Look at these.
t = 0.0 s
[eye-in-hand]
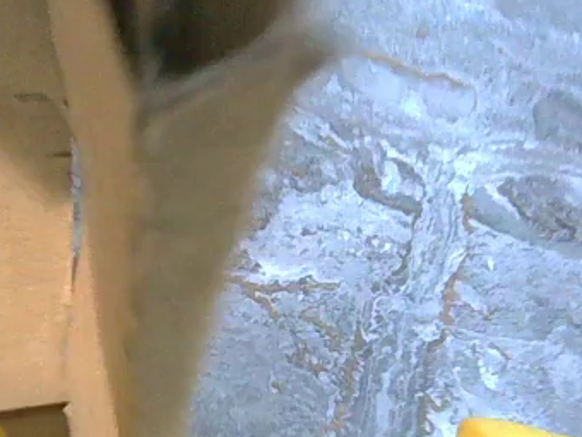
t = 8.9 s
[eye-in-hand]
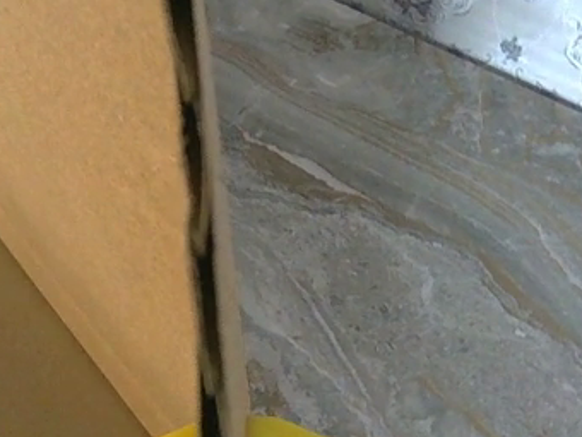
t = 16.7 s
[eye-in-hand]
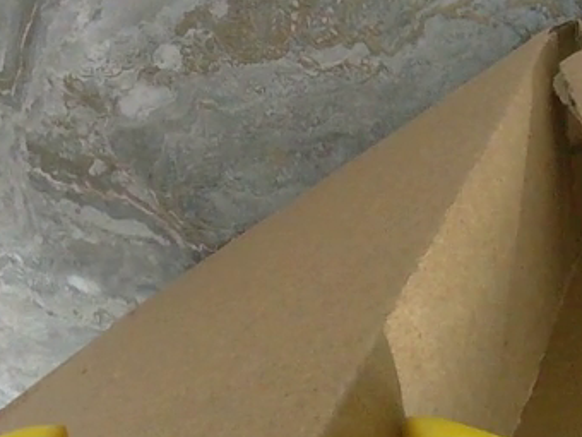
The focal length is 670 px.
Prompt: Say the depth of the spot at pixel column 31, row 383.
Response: About 53.7 centimeters.

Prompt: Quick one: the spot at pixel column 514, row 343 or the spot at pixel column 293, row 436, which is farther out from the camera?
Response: The spot at pixel column 514, row 343.

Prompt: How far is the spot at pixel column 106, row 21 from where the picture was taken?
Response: About 30.0 centimeters.

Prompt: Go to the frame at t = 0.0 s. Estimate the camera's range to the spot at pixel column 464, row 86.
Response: About 24.4 centimeters.

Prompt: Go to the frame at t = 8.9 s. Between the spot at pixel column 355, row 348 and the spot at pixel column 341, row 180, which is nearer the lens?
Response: The spot at pixel column 355, row 348.

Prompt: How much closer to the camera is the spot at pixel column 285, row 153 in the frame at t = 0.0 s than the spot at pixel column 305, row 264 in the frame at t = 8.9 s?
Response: 8.0 centimeters.

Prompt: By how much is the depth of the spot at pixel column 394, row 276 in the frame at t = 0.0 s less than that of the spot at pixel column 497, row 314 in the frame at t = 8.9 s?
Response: 6.4 centimeters.

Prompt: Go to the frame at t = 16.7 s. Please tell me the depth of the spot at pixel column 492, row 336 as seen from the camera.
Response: About 13.3 centimeters.

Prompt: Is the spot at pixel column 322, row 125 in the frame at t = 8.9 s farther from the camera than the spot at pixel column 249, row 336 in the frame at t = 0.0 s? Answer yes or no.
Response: Yes.

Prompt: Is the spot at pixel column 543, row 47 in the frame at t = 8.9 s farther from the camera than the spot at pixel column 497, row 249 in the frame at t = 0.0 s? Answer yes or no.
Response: Yes.

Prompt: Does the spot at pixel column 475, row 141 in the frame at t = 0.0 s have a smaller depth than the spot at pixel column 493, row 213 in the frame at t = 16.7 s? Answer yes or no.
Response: No.

